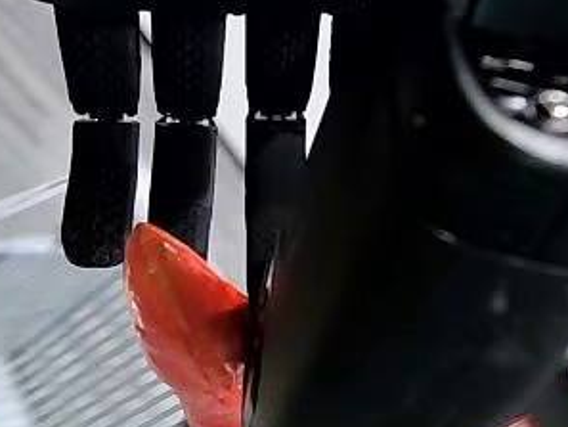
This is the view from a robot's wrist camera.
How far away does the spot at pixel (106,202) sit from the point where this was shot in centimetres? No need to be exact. About 15 cm
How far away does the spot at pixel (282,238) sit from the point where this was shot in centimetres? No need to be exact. About 7 cm
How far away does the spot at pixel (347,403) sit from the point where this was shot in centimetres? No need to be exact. About 7 cm
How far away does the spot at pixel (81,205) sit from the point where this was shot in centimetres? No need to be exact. About 15 cm
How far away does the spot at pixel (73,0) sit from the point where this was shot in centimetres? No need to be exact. About 9 cm
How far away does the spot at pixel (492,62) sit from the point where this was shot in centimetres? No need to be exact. About 5 cm
